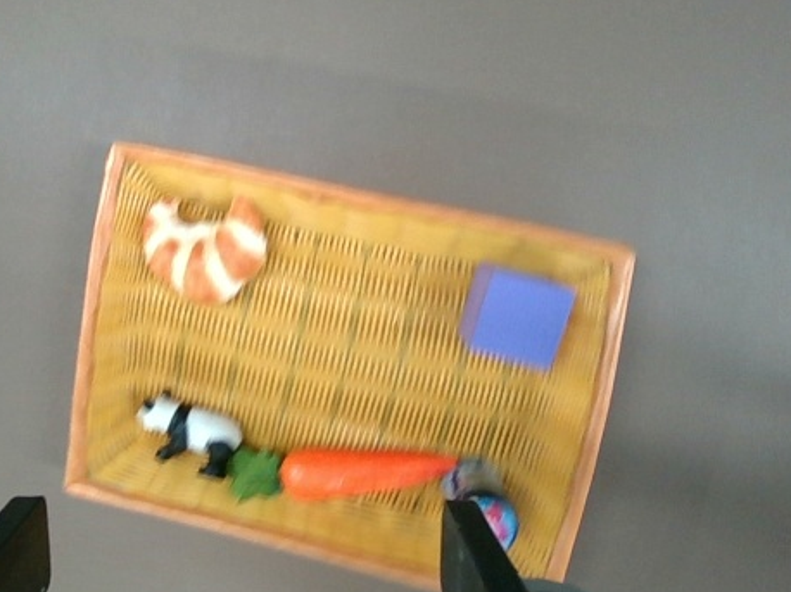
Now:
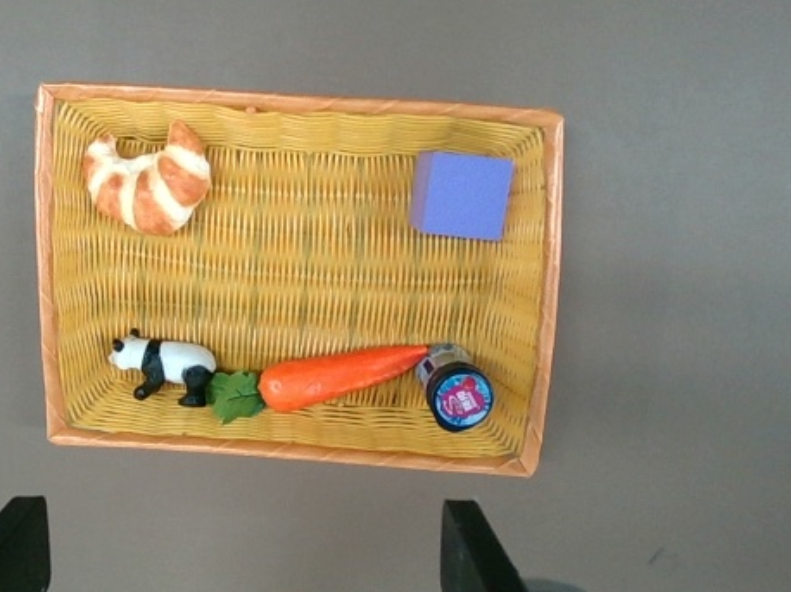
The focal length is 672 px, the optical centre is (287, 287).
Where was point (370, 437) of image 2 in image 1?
[384, 541]
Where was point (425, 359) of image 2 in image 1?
[453, 474]
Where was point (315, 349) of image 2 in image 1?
[343, 439]
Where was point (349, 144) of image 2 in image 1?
[410, 241]
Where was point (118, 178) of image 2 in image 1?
[174, 243]
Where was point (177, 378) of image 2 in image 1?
[200, 448]
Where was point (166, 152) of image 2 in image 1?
[226, 226]
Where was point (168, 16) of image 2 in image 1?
[249, 89]
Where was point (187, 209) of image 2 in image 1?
[237, 284]
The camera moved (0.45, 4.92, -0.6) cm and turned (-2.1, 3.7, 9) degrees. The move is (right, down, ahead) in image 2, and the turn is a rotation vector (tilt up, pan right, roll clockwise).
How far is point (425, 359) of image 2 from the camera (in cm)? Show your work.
Same point in image 1: (453, 474)
Lens distortion: small
Without the rotation = (453, 474) rotated by (2.1, -3.7, -9) degrees = (431, 421)
Shift in y = 421 - 359 = 62 px
Pixels from centre = 421 - 287 = 134 px
Depth = (focal length · move down - pixels from centre · move ahead) / shift = (672 · 4.92 - 134 · (-0.6)) / 62 = (3306.24 - (-80.4)) / 62 = 3386.64 / 62 = 54.6 cm
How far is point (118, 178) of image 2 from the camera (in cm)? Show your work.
Same point in image 1: (174, 243)
Lens distortion: small
Without the rotation = (174, 243) rotated by (2.1, -3.7, -9) degrees = (121, 240)
Shift in y = 240 - 178 = 62 px
Pixels from centre = 240 - 287 = -47 px
Depth = (focal length · move down - pixels from centre · move ahead) / shift = (672 · 4.92 - (-47) · (-0.6)) / 62 = (3306.24 - 28.2) / 62 = 3278.04 / 62 = 52.9 cm
